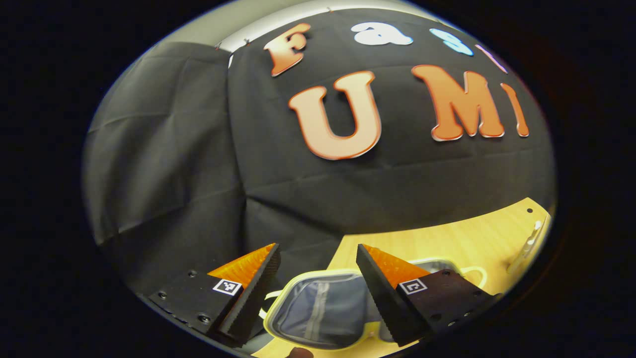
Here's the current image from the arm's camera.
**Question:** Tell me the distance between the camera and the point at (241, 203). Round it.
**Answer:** About 57 cm

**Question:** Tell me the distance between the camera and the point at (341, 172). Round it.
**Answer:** About 42 cm

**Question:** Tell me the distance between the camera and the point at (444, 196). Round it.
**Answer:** About 35 cm

